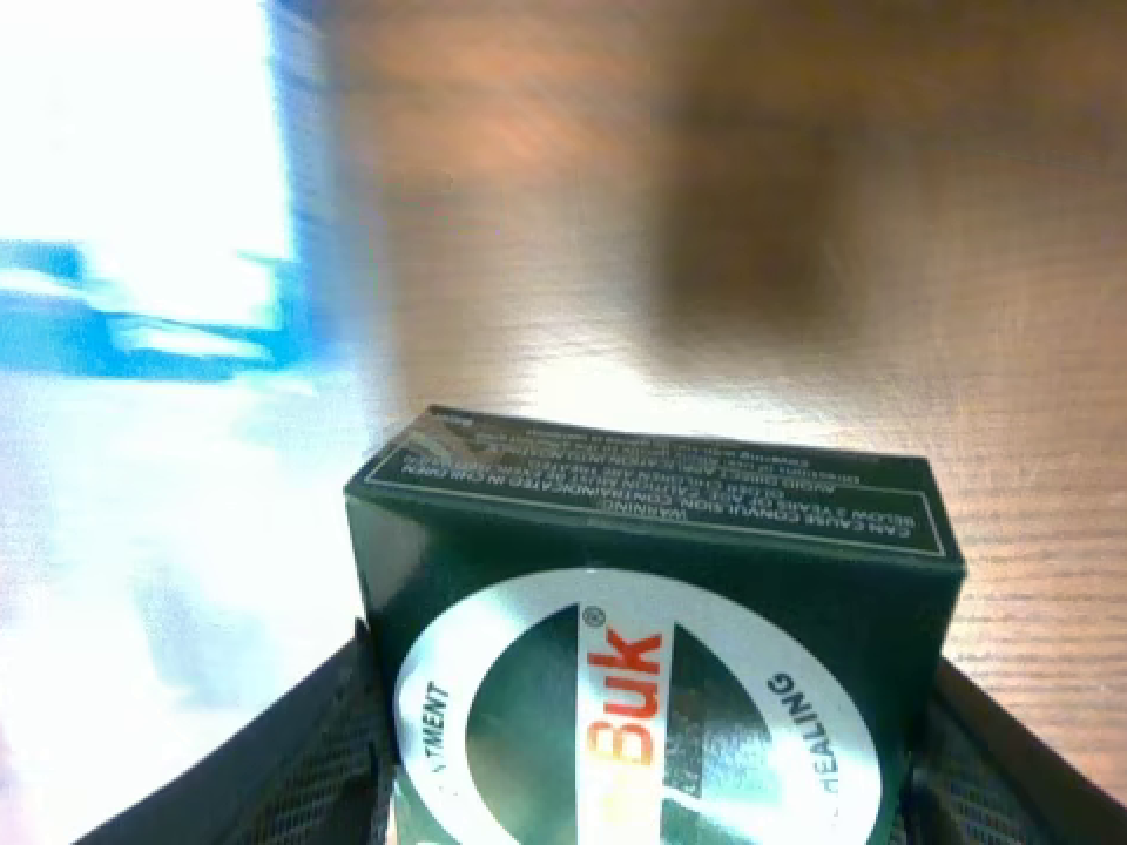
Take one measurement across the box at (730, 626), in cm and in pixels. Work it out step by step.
Actual span ≈ 5.7 cm
Edges: (372, 626), (945, 626)
Span in pixels = 945 - 372 = 573 px
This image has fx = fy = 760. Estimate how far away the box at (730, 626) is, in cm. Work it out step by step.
Distance = focal length * actual span / span in pixels = 760 * 5.7 / 573 = 7.6 cm
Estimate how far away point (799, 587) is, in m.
0.070
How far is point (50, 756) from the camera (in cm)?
24.9
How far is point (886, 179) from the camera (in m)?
0.150
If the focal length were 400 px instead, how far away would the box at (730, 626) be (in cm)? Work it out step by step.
Distance = focal length * actual span / span in pixels = 400 * 5.7 / 573 = 4.0 cm
